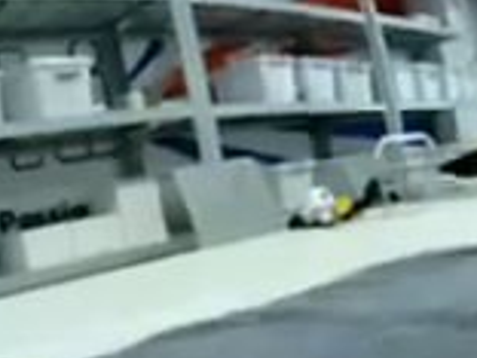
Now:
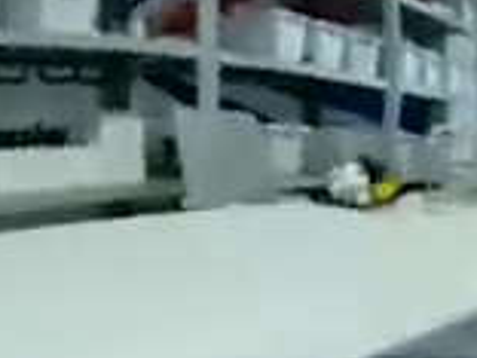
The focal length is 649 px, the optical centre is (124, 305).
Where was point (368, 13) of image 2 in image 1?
[355, 40]
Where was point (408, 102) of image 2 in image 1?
[409, 118]
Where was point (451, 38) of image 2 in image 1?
[444, 46]
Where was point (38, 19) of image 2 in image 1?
[39, 109]
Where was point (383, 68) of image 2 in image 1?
[377, 91]
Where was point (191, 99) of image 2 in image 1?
[195, 154]
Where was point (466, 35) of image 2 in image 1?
[458, 39]
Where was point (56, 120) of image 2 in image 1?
[78, 196]
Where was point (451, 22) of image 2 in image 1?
[438, 31]
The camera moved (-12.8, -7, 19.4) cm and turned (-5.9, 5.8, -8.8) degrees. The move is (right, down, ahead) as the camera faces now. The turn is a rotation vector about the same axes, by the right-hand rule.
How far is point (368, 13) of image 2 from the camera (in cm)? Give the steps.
In image 1: (355, 40)
Lens distortion: too large to triangulate
Depth by eye ≈ 370.0 cm
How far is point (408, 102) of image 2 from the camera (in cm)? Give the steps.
In image 1: (409, 118)
Lens distortion: too large to triangulate
Depth by eye ≈ 422.9 cm
